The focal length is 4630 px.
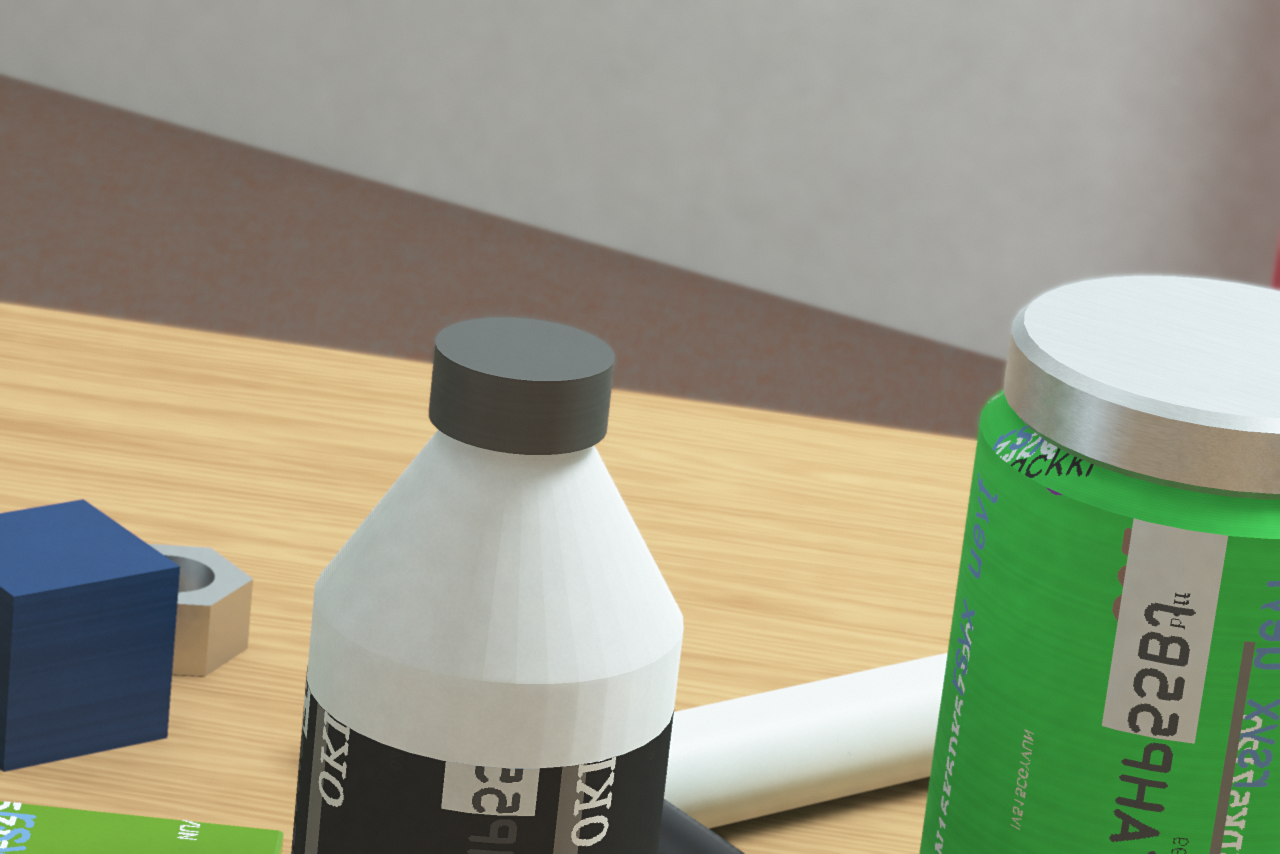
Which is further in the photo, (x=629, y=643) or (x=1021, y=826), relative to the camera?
(x=1021, y=826)

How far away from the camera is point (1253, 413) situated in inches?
31.00

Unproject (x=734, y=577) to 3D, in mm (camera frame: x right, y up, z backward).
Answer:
(22, -35, -1084)

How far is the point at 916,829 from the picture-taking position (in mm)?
967

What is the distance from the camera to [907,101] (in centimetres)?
329.2

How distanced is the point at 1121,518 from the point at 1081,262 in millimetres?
2479

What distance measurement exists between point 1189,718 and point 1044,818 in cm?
3.4

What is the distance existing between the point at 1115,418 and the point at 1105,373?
1.0 cm

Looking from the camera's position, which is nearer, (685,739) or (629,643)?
(629,643)

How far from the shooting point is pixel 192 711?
0.984 metres

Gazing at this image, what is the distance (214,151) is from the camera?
356.6cm

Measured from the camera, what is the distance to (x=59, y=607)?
94.1 centimetres

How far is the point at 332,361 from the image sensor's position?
3.906 ft

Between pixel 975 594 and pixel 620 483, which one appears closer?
pixel 975 594

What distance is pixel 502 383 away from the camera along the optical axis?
0.754 m

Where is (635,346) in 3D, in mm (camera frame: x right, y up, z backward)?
(-3, 57, -3255)

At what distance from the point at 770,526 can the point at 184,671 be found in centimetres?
17.7
